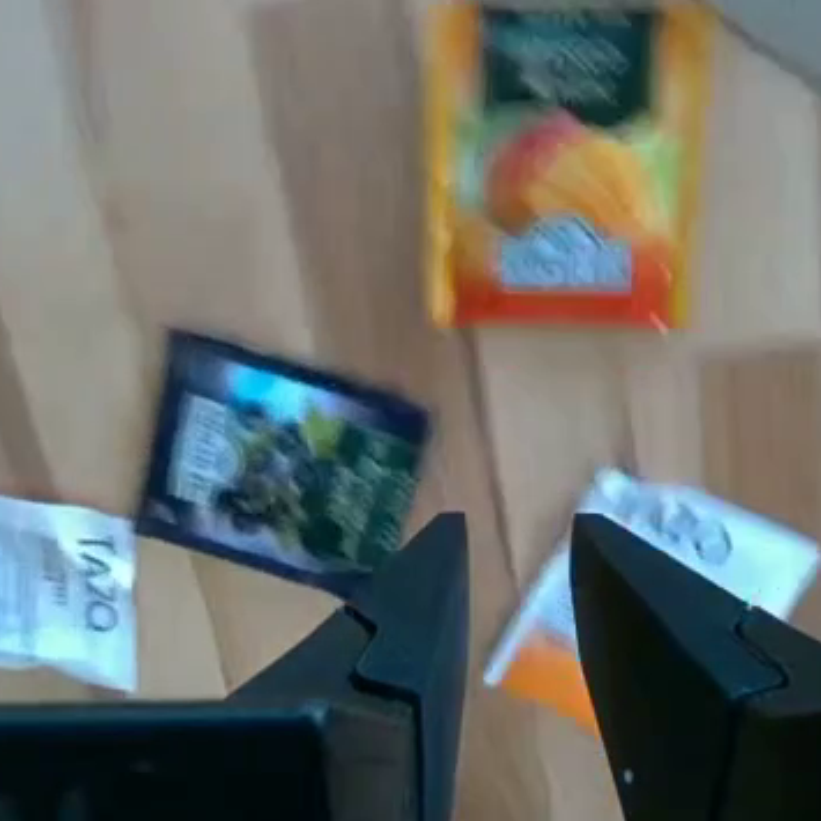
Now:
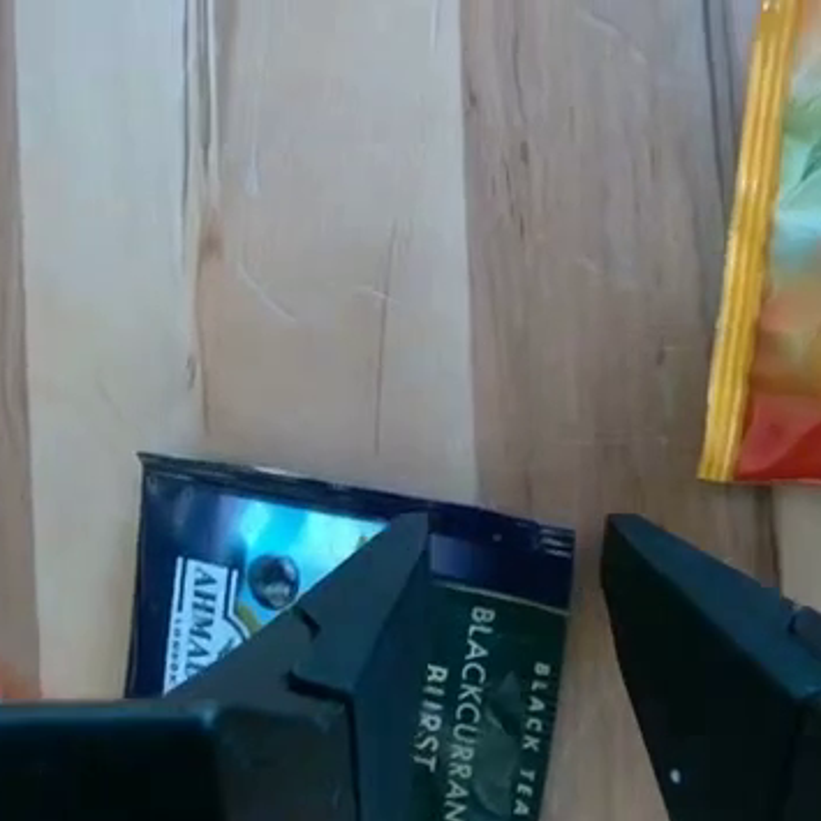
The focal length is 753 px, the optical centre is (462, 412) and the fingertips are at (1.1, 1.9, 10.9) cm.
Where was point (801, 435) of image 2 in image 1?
[484, 300]
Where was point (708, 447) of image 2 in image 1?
[435, 309]
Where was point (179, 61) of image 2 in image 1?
[54, 67]
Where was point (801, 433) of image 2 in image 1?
[484, 299]
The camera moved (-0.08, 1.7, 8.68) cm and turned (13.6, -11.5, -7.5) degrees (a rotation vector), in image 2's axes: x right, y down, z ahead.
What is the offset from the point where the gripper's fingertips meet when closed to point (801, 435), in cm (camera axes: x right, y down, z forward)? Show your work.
In image 1: (484, 300)
Lens distortion: small
Without the rotation = (484, 300) rotated by (-13.6, 11.5, 7.5) degrees = (641, 493)
Parallax in x = 641 - 801 = -160 px
Pixels from centre = 641 - 462 = 179 px
Depth = (focal length * move right - pixels from centre * move ahead) / parallax = (753 * (-0.08) - 179 * 8.68) / (-160) = (-60.24 - 1553.72) / (-160) = -1613.96 / (-160) = 10.1 cm
Right of the camera = (x - centre x) * depth / focal length = (801 - 462) * 10.1 / 753 = 4.5 cm
Down from the camera = (y - centre y) * depth / focal length = (435 - 412) * 10.1 / 753 = 0.3 cm
Offset = (right, down, depth) - fingertips = (4.5, 0.3, 10.1) - (1.1, 1.9, 10.9) = (3.4, -1.6, -0.8) cm
Between the fingers? maybe
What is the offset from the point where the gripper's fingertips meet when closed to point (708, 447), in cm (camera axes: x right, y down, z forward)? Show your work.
In image 1: (435, 309)
Lens distortion: small
Without the rotation = (435, 309) rotated by (-13.6, 11.5, 7.5) degrees = (589, 496)
Parallax in x = 589 - 708 = -119 px
Pixels from centre = 589 - 462 = 127 px
Depth = (focal length * move right - pixels from centre * move ahead) / parallax = (753 * (-0.08) - 127 * 8.68) / (-119) = (-60.24 - 1102.36) / (-119) = -1162.6 / (-119) = 9.8 cm
Right of the camera = (x - centre x) * depth / focal length = (708 - 462) * 9.8 / 753 = 3.2 cm
Down from the camera = (y - centre y) * depth / focal length = (447 - 412) * 9.8 / 753 = 0.5 cm
Offset = (right, down, depth) - fingertips = (3.2, 0.5, 9.8) - (1.1, 1.9, 10.9) = (2.1, -1.4, -1.1) cm
Between the fingers? maybe
